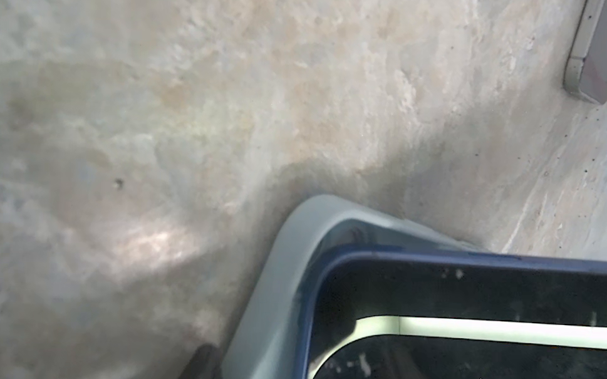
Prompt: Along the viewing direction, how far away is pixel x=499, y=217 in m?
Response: approximately 0.212 m

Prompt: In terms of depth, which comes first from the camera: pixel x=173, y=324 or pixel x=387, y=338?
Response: pixel x=173, y=324

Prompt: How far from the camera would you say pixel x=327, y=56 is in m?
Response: approximately 0.099 m

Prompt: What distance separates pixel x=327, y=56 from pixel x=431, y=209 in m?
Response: approximately 0.083 m

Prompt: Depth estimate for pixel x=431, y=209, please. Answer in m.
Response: approximately 0.161 m

